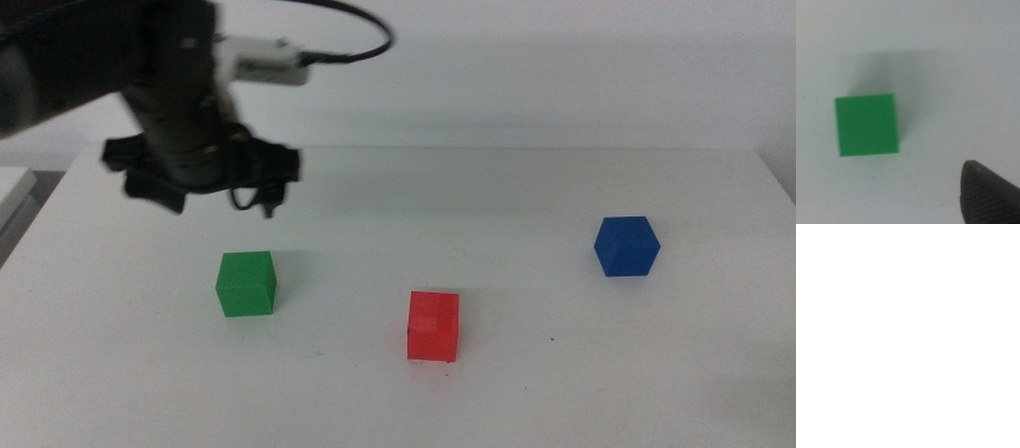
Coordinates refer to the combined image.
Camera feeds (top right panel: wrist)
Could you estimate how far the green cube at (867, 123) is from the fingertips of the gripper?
~106 mm
